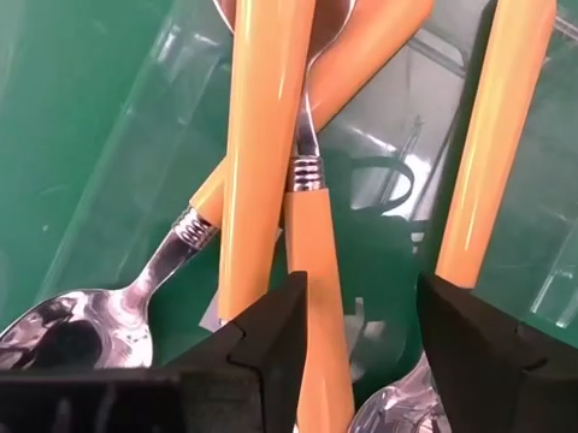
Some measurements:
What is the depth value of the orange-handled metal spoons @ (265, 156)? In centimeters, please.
roughly 9.5 centimeters
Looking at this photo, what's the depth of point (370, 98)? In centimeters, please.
roughly 12.0 centimeters
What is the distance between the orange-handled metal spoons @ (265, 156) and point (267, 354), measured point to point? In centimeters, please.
roughly 4.9 centimeters
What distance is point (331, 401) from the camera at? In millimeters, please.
roughly 106 millimeters
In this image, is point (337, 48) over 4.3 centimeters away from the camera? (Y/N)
Y
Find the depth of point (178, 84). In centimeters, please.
roughly 12.2 centimeters
